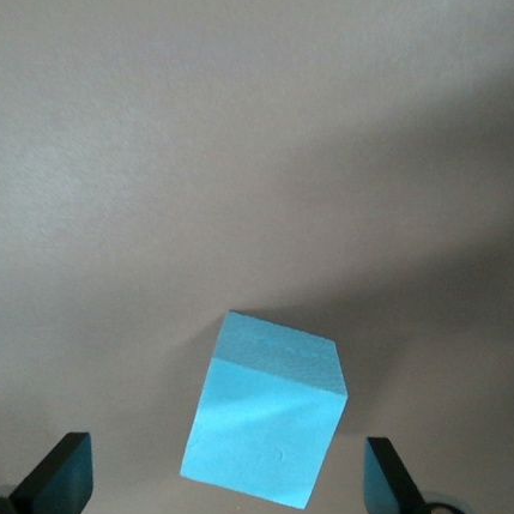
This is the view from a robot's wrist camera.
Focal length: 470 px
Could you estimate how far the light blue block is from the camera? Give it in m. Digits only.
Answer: 0.193
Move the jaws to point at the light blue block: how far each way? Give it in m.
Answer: 0.017 to the right, 0.013 up
